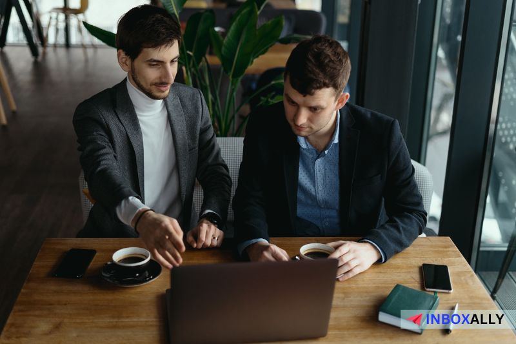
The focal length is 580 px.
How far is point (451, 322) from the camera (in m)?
1.286
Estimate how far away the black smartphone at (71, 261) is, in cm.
154.0
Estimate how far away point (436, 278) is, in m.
1.500
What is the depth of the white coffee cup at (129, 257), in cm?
151.4
